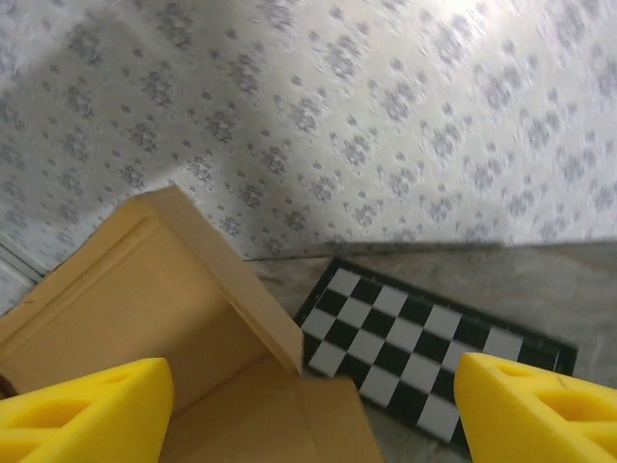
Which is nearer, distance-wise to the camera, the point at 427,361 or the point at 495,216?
the point at 427,361

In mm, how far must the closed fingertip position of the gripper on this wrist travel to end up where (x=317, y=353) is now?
462

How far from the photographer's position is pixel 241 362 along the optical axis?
32.8 centimetres

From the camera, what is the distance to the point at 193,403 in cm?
34.6

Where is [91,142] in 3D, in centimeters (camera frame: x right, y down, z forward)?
(-31.6, -13.0, 53.9)

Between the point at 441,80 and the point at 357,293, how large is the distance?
31.9cm

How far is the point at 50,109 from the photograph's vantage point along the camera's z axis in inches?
19.74

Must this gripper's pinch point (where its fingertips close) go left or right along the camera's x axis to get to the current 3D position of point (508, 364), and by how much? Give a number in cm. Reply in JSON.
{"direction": "right", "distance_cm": 4.4}

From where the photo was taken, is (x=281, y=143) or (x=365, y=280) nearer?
(x=281, y=143)

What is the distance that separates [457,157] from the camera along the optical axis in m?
0.51

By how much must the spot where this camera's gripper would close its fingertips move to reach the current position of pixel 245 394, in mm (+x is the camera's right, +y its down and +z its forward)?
(-53, 97, 211)

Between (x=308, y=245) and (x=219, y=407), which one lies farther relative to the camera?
(x=308, y=245)

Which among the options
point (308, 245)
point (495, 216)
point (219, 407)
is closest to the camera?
point (219, 407)

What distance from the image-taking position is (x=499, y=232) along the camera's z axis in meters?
0.61

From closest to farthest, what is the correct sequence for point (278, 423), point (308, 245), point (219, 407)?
point (278, 423), point (219, 407), point (308, 245)

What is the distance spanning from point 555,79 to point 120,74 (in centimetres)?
50.8

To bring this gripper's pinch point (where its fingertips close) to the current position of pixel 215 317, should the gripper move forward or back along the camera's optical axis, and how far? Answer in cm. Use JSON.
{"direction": "forward", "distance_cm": 21.5}

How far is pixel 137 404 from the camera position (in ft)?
0.25

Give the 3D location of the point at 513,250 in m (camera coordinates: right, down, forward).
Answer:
(0.338, 0.030, 0.621)

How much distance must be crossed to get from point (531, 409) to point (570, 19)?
1.467 feet

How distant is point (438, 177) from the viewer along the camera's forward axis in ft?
1.76

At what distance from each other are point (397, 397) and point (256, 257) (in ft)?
1.19

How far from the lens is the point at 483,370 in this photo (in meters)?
0.08

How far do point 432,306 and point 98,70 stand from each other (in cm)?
53.7

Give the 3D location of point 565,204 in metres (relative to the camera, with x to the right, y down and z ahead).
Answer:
(0.379, -0.041, 0.552)

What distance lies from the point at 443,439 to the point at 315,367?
180mm

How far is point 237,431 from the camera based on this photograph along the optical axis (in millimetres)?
278
